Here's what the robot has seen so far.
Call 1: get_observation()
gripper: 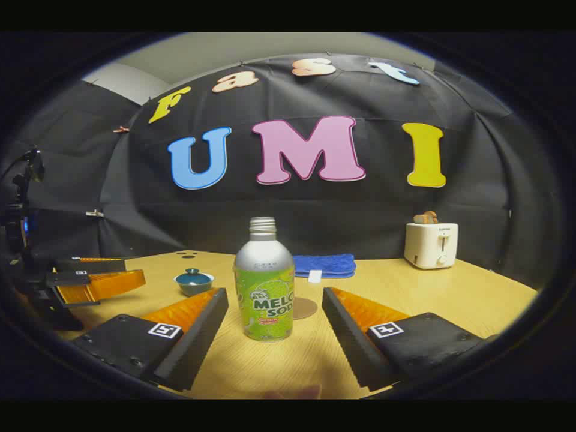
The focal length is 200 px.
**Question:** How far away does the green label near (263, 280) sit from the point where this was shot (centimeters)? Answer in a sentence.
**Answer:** It's roughly 20.2 cm from the lens.

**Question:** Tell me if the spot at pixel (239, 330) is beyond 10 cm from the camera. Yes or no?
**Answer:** Yes.

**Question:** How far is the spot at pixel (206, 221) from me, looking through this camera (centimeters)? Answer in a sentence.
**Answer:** It's about 74.6 cm away.

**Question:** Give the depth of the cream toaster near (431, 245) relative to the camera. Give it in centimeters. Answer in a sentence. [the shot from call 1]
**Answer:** It's roughly 44.3 cm from the lens.

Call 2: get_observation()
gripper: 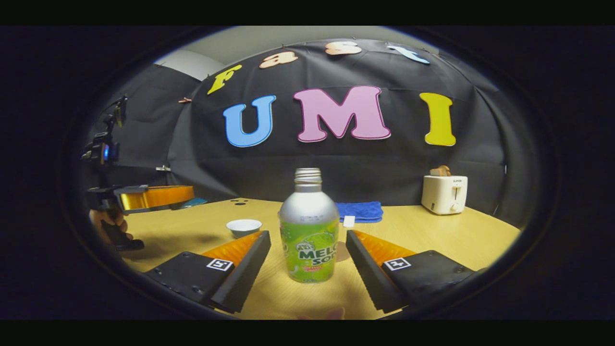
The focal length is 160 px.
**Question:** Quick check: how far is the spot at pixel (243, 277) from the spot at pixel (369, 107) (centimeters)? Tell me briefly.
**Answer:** Close to 67.3 cm.

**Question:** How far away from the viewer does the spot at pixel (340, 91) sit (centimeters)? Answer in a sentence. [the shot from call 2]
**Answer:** The spot at pixel (340, 91) sits about 55.3 cm away.

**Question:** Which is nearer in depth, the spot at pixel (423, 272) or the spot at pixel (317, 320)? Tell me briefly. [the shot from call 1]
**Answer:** The spot at pixel (317, 320).

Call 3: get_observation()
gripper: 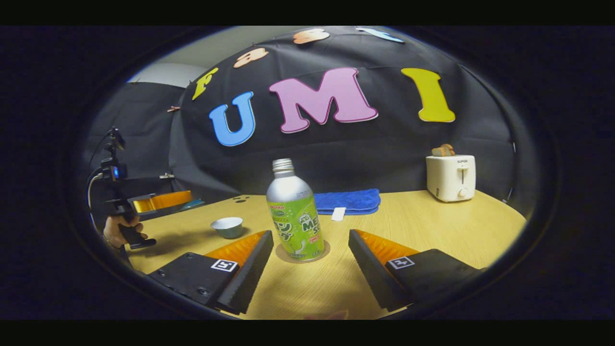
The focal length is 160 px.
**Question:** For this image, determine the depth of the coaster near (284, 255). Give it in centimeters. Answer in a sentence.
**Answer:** Its depth is about 25.8 cm.

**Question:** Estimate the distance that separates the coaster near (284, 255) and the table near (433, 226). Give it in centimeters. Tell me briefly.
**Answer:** About 31.6 cm.

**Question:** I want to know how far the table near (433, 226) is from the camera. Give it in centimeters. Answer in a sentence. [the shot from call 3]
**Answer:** Its depth is about 23.0 cm.

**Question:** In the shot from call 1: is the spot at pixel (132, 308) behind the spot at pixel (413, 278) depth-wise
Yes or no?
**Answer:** No.

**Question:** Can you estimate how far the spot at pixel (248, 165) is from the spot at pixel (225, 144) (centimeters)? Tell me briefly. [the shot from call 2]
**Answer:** Just about 19.3 cm.

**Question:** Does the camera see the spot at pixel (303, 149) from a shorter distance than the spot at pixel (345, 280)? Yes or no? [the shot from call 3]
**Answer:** No.

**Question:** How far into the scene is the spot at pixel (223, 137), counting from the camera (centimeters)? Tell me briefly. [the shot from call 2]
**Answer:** Roughly 71.5 cm from the viewpoint.

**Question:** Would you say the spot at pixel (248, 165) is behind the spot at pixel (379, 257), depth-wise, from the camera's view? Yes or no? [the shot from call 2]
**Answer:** Yes.

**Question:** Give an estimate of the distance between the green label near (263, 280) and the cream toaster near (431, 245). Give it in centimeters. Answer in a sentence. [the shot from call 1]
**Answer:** They're about 50.9 cm apart.

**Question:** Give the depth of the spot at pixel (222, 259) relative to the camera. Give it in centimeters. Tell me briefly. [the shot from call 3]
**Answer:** 8.5 cm.

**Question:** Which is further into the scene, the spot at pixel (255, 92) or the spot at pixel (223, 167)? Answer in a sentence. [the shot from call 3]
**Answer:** The spot at pixel (223, 167) sits farther back.

